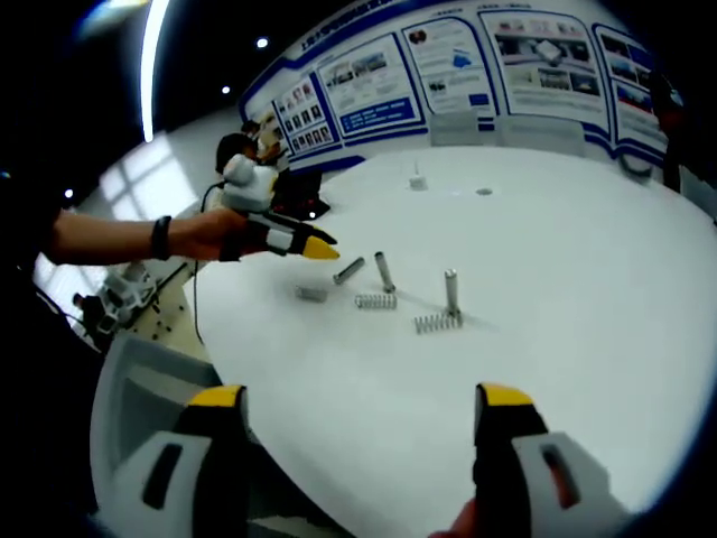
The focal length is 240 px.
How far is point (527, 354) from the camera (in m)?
0.176
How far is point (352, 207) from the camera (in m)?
0.594
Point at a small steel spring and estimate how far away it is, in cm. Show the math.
Location: (382, 302)
Edges: (355, 301), (396, 301)
Apparent size = 396 - 355 = 41 px
Real size ~ 5.2 cm
Distance = focal length * real size / apparent size = 240 * 5.2 / 41 = 30.4 cm
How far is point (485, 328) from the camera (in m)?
0.216
